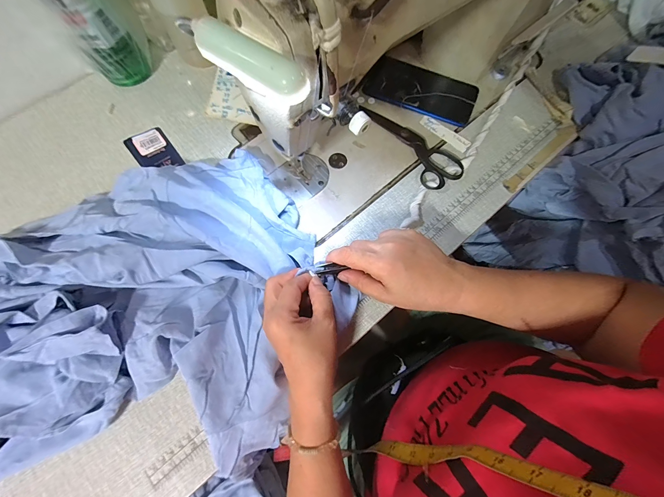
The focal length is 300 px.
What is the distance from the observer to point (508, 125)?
0.426m

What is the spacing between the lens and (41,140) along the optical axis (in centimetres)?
40.5

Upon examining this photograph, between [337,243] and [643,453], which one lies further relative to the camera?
[337,243]

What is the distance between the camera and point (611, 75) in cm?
39.9

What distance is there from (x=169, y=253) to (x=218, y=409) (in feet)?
0.545

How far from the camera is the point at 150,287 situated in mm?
325

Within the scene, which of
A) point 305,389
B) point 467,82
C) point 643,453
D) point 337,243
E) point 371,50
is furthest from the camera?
point 467,82

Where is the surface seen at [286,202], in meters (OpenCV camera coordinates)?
(-0.056, -0.056, 0.365)

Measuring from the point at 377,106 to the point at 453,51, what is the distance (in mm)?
120

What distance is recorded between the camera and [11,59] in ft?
1.249

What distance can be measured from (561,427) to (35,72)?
0.704 m

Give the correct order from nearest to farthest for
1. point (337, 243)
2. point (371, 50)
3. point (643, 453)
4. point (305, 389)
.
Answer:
point (643, 453), point (371, 50), point (305, 389), point (337, 243)

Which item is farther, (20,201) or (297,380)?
(20,201)

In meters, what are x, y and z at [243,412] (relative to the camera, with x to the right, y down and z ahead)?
(-0.087, 0.162, 0.292)

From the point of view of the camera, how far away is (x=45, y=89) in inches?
16.67

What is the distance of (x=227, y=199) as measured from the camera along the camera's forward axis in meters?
0.331

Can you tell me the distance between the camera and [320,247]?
365 mm

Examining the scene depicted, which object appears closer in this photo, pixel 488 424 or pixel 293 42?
pixel 293 42

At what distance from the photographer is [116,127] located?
0.414 metres

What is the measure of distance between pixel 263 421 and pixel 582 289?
13.86 inches

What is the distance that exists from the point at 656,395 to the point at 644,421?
22 mm

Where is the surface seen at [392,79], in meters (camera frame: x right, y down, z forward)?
(0.087, -0.245, 0.427)

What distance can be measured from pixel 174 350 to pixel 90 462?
14.2 cm
